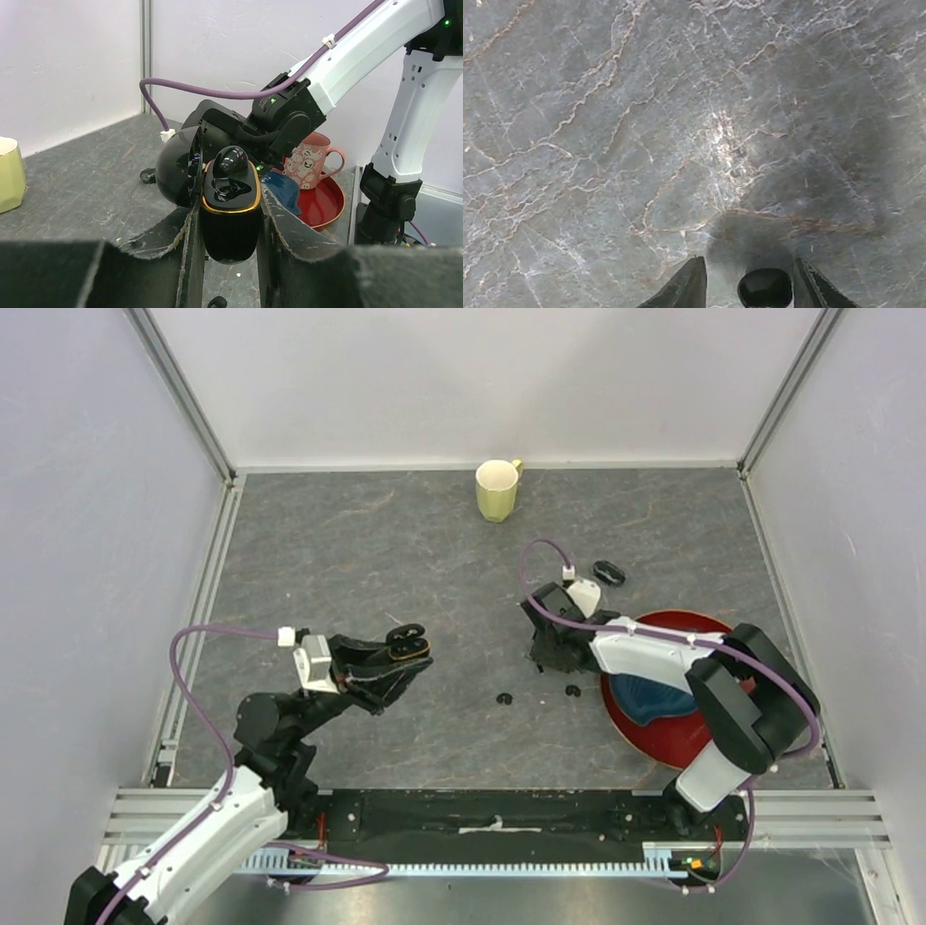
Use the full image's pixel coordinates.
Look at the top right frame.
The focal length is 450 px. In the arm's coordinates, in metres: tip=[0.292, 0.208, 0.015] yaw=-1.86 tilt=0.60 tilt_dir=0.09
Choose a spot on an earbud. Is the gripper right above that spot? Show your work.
Earbud: at (768, 298)
Going straight down, the gripper lands at: (755, 260)
Error right in the picture ≈ 0.006 m
Error up in the picture ≈ -0.011 m
Picture right, in the arm's axes = (cos(yaw), sin(yaw)) = (cos(-1.86), sin(-1.86)) = (-0.285, -0.958)
Picture up, in the arm's axes = (-sin(yaw), cos(yaw)) = (0.958, -0.285)
Move = error right × picture right + error up × picture up = 0.006 × (-0.285, -0.958) + (-0.011) × (0.958, -0.285) = (-0.012, -0.003) m
New position = tip + move = (0.292, 0.208) + (-0.012, -0.003) = (0.280, 0.205) m
Distance to move = √((-0.012)² + (-0.003)²) = 0.012 m
Lined up (within 0.02 m)? 0.012 < 0.02, so yes
